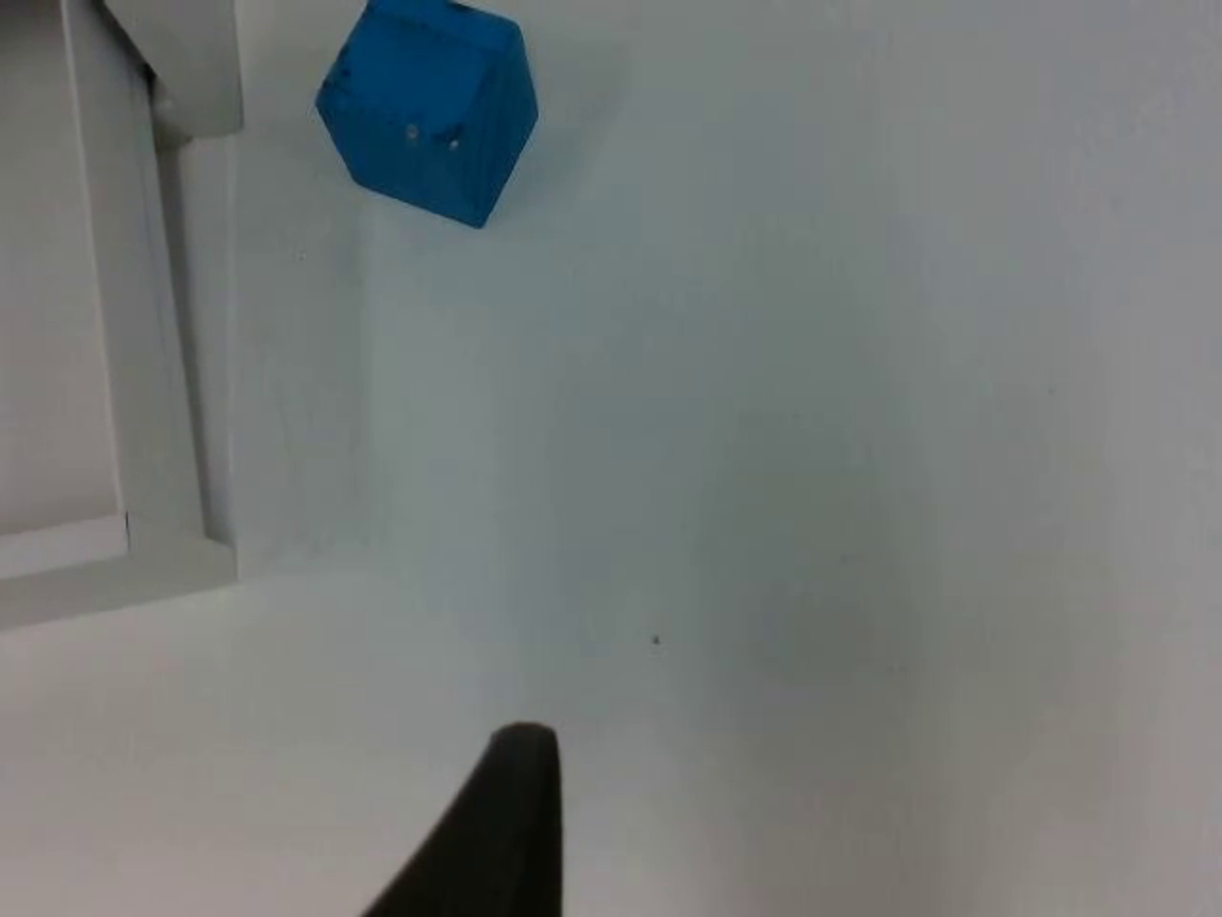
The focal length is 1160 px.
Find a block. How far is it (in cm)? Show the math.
Location: (424, 111)
Edges: (335, 63), (528, 140)
Apparent span = sqrt((528 - 335)**2 + (140 - 63)**2) = 208 px
Real span ~ 6.9 cm
Depth = focal length * real span / apparent span = 1160 * 6.9 / 208 = 38.5 cm
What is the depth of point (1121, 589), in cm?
34.6
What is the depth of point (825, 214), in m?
0.391
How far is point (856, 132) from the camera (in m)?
0.399
